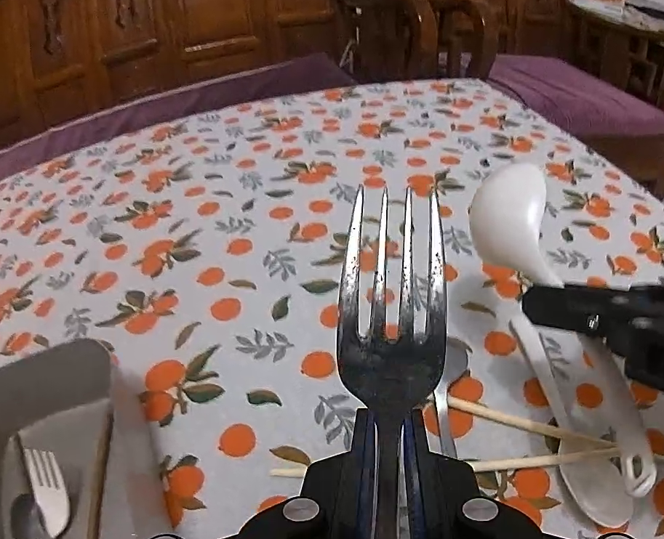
| the metal fork located at x=392, y=370 distance from lens | 12.1cm. |
| the point at x=566, y=46 distance from viewpoint | 126.6cm. |
| relative depth the point at x=141, y=4 wrt the point at x=273, y=518 | 91.1cm. |
| sensor-to-point at x=459, y=373 distance | 25.0cm. |
| the metal fork located at x=392, y=370 distance from the point at x=273, y=518 | 5.8cm. |
